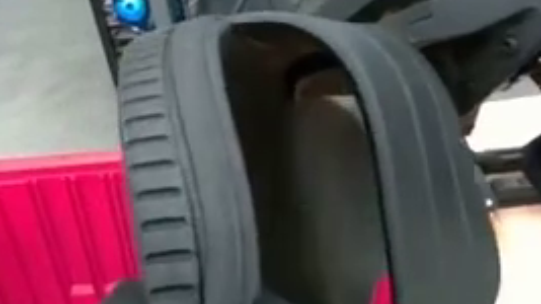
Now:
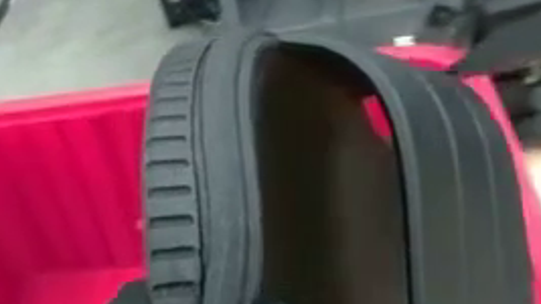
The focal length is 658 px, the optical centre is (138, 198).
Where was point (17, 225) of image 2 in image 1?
out of view
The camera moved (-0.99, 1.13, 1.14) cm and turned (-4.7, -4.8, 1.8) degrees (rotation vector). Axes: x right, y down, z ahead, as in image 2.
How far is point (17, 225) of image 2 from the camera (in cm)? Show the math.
Match in image 1: out of view, so can't triangulate
Depth: about 63.4 cm
